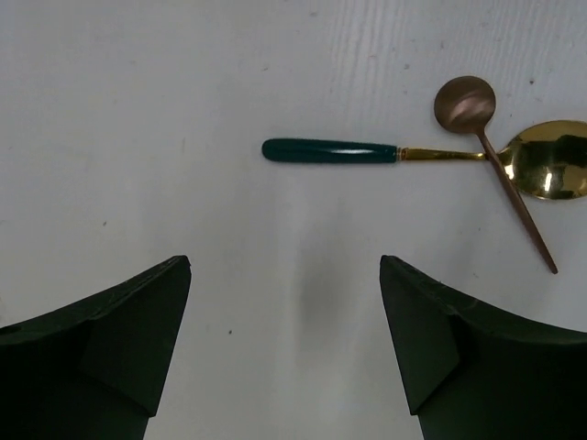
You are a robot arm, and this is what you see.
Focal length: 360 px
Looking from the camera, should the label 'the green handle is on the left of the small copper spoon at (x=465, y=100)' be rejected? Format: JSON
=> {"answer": "no"}
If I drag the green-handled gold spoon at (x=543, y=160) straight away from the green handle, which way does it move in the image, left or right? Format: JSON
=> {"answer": "right"}
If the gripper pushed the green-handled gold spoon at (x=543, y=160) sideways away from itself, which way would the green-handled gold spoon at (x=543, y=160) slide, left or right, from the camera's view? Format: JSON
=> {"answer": "right"}
